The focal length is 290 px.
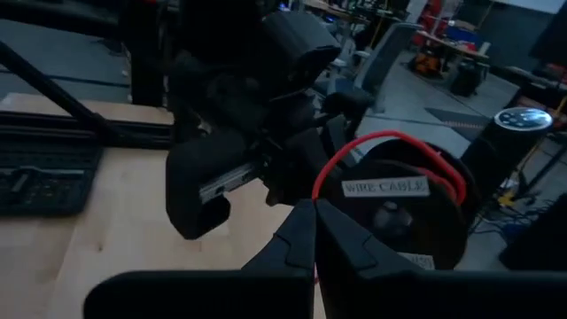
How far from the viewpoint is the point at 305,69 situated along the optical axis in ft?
0.623

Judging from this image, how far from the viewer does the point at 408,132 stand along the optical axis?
3379mm

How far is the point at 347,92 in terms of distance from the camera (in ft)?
0.812

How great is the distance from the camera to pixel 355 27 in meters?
4.468

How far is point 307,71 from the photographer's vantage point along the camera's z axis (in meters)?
0.195

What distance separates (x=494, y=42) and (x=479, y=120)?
1430 mm

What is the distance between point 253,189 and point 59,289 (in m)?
0.326

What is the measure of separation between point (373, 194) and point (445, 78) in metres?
6.416

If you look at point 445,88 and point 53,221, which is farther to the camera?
point 445,88

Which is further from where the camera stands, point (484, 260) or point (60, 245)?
point (484, 260)

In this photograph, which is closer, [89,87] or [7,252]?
[7,252]

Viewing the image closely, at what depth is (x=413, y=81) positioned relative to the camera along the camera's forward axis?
5398 mm

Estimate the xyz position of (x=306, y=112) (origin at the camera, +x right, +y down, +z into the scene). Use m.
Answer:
(0.015, -0.036, 0.210)

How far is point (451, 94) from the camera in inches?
204.41

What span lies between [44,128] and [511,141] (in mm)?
1102

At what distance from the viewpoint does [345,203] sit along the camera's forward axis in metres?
0.156

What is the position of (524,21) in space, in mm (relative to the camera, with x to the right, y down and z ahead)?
(3701, -2164, 4424)
